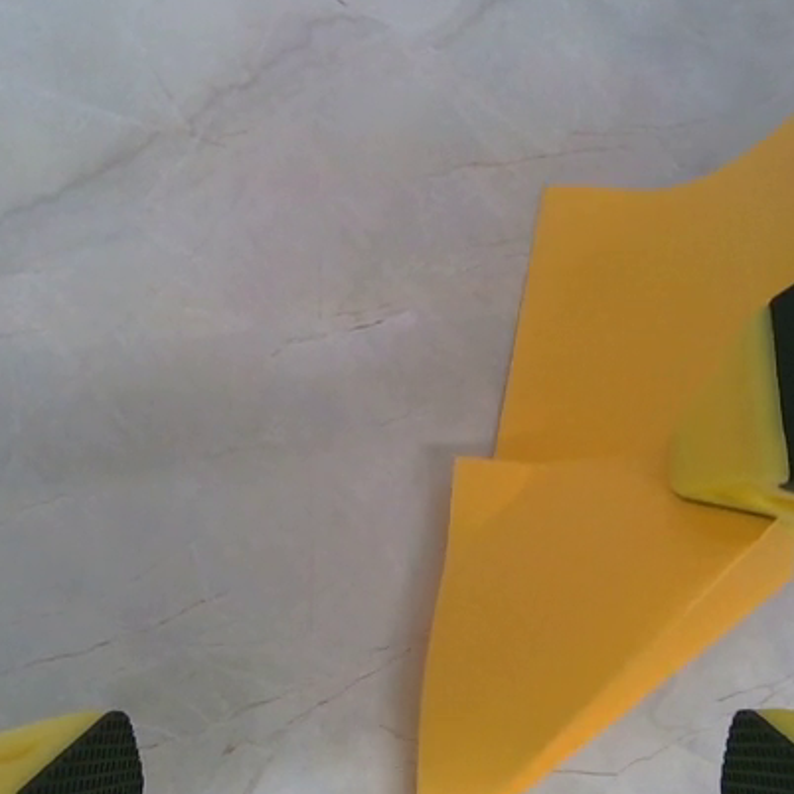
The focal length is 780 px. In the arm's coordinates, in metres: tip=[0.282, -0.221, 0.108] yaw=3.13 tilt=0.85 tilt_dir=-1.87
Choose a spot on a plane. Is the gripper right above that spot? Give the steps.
Plane: at (593, 595)
Spot straight below the gripper: (304, 748)
Error right in the image ~ 0.057 m
Error up in the image ~ 0.032 m
Image right, in the arm's axes = (cos(yaw), sin(yaw)) = (cos(3.13), sin(3.13)) = (-1.000, 0.012)
Image up, in the arm's axes = (-sin(yaw), cos(yaw)) = (-0.012, -1.000)
Move = error right * image right + error up * image up = 0.057 * (-1.000, 0.012) + 0.032 * (-0.012, -1.000) = (-0.057, -0.031) m
Goal = tip + move = (0.282, -0.221) + (-0.057, -0.031) = (0.225, -0.252) m
Distance to move = sqrt((-0.057)**2 + (-0.031)**2) = 0.065 m
Lined up (within 0.02 m)? 0.065 >= 0.02, so no
